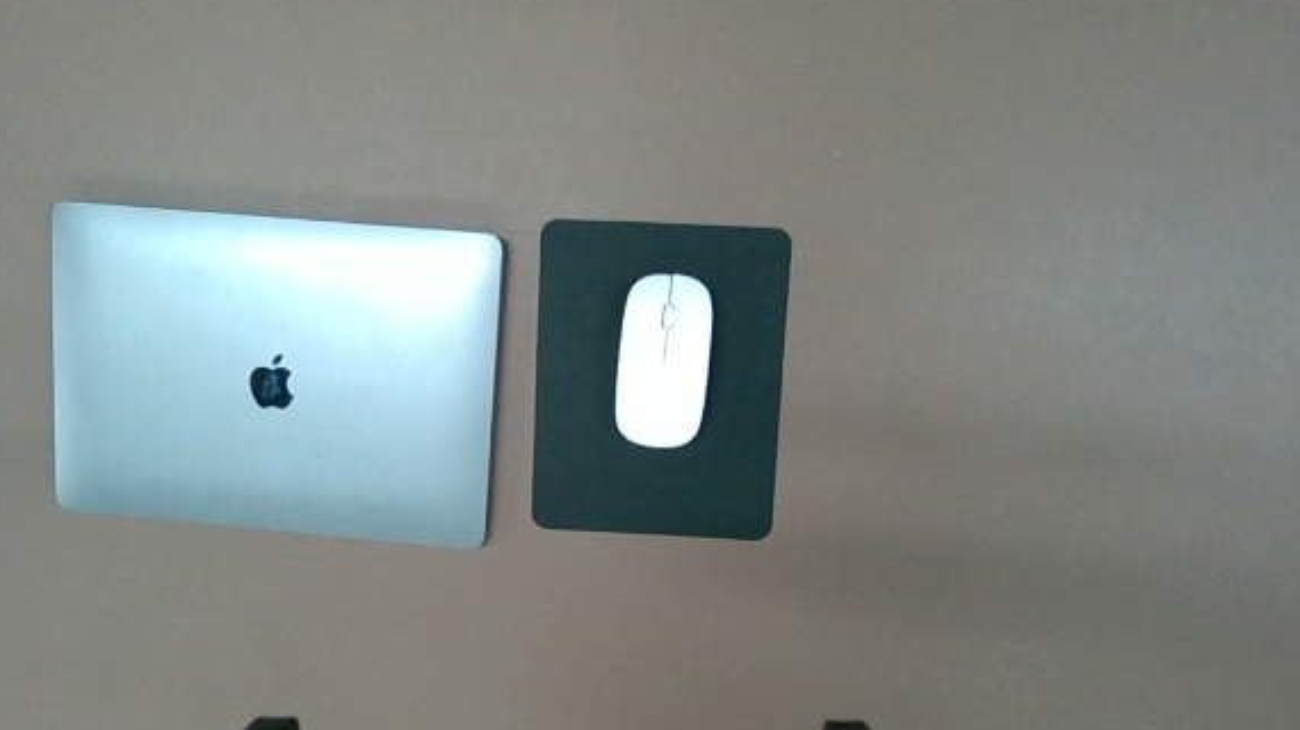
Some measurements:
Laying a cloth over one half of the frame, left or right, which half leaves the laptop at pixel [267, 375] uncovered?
right

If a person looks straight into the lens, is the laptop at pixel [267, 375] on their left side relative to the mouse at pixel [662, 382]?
no

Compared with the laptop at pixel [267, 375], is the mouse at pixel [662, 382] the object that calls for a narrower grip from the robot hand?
yes

